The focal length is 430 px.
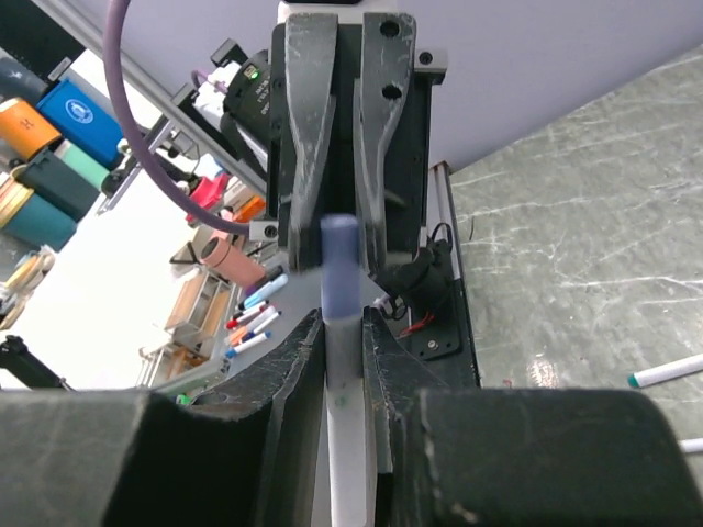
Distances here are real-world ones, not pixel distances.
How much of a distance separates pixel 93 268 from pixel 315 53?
104.29 inches

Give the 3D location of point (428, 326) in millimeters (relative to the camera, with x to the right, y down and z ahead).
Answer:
(95, 90, 595)

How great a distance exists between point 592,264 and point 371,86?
450 mm

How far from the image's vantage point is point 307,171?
135mm

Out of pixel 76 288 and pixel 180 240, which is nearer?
pixel 76 288

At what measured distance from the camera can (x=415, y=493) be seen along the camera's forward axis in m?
0.034

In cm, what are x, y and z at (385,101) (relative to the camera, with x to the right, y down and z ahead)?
(0.9, -5.7, 15.3)

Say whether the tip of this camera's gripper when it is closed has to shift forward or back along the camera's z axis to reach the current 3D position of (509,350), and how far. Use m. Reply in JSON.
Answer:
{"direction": "forward", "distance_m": 0.362}

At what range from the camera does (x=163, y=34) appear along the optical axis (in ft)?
2.124

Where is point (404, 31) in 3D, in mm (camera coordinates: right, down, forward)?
(17, -90, 167)

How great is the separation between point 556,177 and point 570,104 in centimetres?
16.7

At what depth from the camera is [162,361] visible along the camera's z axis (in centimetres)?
219.4

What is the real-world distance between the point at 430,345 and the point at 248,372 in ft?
1.640

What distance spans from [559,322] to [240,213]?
0.875m

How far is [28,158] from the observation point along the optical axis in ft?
7.850

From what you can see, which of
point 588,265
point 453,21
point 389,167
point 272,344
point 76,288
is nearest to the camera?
point 389,167

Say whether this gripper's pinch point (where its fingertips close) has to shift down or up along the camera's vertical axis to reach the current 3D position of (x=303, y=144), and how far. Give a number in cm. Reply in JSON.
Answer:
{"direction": "up", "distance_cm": 5.7}

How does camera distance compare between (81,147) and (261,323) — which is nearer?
(261,323)

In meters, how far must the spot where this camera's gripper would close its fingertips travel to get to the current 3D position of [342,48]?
0.102

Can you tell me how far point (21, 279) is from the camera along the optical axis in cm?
209.3

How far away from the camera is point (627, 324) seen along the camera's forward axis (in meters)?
0.445

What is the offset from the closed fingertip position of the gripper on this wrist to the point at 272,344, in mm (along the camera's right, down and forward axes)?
(-158, 137, 659)

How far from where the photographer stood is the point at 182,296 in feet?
7.609

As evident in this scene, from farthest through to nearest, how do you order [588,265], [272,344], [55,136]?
[55,136] → [272,344] → [588,265]

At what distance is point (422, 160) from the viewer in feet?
0.591

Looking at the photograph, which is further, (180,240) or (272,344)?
(180,240)

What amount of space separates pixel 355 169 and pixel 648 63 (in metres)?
0.723
